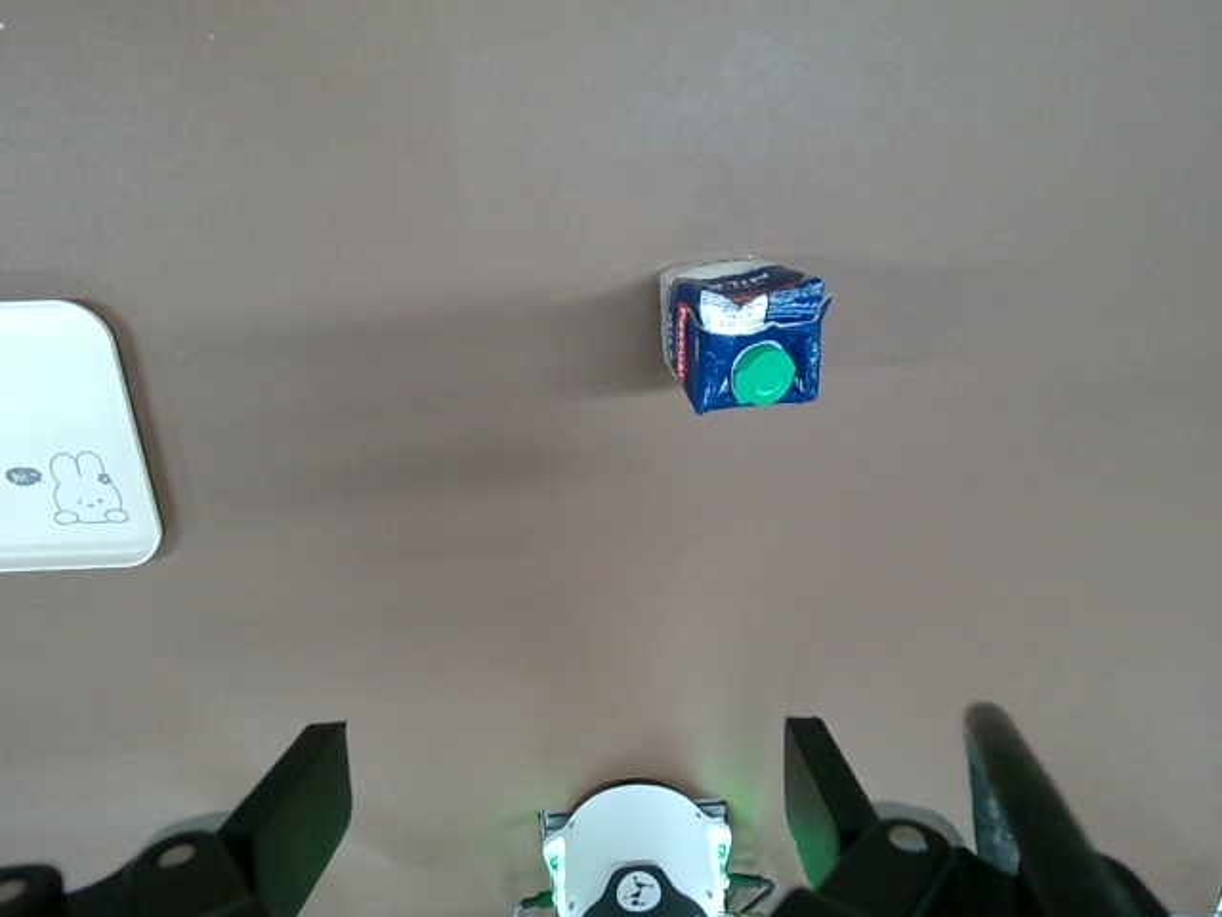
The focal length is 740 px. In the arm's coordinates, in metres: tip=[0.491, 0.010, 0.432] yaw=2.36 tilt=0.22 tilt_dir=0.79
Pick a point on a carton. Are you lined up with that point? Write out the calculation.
Carton: at (747, 346)
Going straight down, the gripper lands at: (595, 351)
Gap right in the picture ≈ 0.081 m
Gap up in the picture ≈ 0.040 m
Picture right, in the arm's axes = (cos(yaw), sin(yaw)) = (cos(2.36), sin(2.36)) = (-0.710, 0.704)
Picture up, in the arm's axes = (-sin(yaw), cos(yaw)) = (-0.704, -0.710)
Move = gap right × picture right + gap up × picture up = 0.081 × (-0.710, 0.704) + 0.040 × (-0.704, -0.710) = (-0.086, 0.029) m
Goal = tip + move = (0.491, 0.010) + (-0.086, 0.029) = (0.405, 0.039) m
Distance to move = √((-0.086)² + 0.029²) = 0.091 m
Lined up (within 0.02 m)? 0.091 ≥ 0.02, so no
